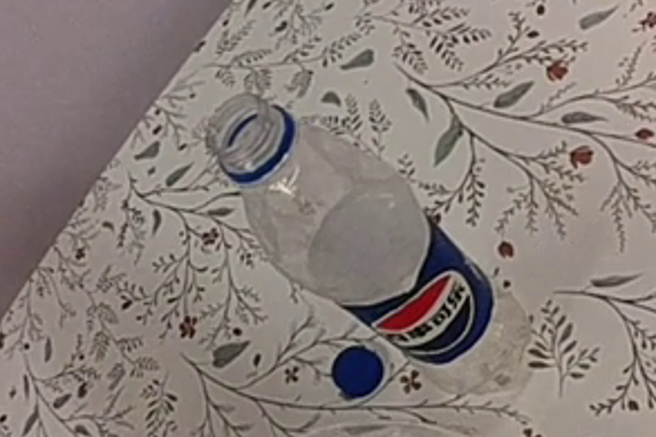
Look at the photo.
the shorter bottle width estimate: 5.4 cm
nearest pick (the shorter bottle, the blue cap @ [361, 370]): the shorter bottle
